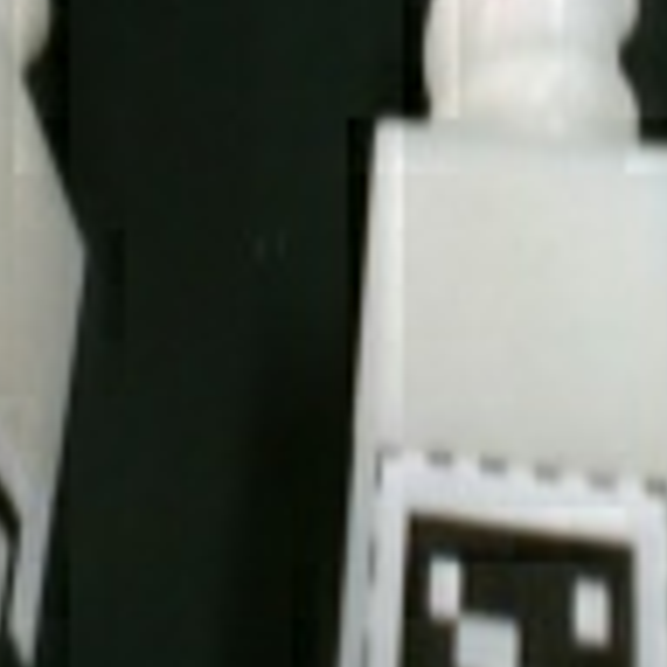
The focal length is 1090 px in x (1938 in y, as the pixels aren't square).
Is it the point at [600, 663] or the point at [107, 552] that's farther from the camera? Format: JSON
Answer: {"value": "point at [107, 552]"}
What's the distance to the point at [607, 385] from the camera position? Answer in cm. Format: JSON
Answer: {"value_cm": 10}
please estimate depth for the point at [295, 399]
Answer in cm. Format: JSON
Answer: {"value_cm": 13}
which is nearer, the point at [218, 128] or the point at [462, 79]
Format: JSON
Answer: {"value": "point at [462, 79]"}
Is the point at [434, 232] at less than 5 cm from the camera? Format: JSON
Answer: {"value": false}
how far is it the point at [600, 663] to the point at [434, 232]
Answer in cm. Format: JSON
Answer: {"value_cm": 3}
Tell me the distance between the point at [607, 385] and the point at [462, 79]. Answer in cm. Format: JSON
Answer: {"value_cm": 3}
